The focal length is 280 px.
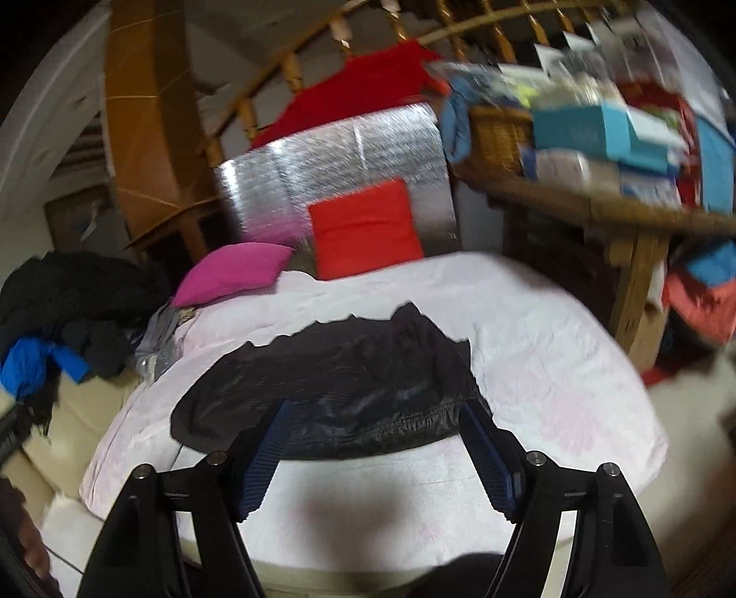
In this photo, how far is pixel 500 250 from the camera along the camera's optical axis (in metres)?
1.169

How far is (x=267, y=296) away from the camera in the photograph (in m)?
0.813

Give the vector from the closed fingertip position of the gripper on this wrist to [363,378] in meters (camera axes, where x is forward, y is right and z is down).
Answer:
(0.257, -0.014, 0.039)

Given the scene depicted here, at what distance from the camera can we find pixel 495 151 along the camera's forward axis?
24.38 inches

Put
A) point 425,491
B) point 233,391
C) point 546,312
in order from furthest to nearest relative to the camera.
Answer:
point 546,312 → point 233,391 → point 425,491

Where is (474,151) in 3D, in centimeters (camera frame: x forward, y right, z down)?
(65.5, 28.9, -48.9)

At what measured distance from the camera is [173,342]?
76.6cm

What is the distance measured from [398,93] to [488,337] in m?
1.000

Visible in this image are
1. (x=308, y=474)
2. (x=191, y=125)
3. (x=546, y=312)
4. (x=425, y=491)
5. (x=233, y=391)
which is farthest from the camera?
(x=191, y=125)

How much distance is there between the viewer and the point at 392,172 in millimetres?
1019

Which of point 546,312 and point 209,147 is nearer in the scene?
point 546,312

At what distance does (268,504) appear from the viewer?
0.308 m

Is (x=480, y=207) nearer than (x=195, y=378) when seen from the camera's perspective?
No

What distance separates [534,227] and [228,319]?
117.2 cm

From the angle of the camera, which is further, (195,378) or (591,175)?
(195,378)

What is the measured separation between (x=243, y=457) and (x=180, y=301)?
3.042 feet

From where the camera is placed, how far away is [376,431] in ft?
1.042

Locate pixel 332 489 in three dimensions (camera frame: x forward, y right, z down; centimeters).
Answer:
(31.4, -5.1, 21.1)

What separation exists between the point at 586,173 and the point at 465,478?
555 millimetres

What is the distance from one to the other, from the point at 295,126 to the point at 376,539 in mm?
1274

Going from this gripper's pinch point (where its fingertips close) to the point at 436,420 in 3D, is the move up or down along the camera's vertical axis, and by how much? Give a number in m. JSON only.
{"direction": "down", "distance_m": 0.076}

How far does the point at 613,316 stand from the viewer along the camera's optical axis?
20.05 inches

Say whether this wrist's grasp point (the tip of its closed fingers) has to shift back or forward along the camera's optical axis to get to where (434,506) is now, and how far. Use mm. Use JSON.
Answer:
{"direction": "forward", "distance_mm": 137}

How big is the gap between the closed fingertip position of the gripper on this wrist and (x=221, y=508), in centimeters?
8.7

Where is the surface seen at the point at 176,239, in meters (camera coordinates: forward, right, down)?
(0.928, -0.814, -0.349)

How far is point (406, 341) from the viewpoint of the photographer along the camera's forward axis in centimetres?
45.5

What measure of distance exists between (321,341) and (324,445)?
0.271 m
